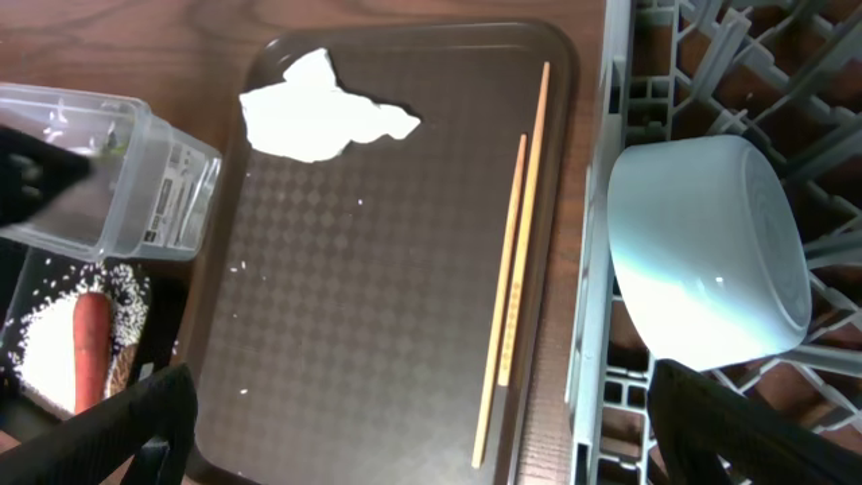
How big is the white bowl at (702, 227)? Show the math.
Real span ≈ 10.0 cm
Edges: (682, 140), (731, 362)
Apparent span = √((731 - 682)² + (362 - 140)²) = 227 px
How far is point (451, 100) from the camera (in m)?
0.36
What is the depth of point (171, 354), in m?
0.41
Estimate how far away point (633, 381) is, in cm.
9.3
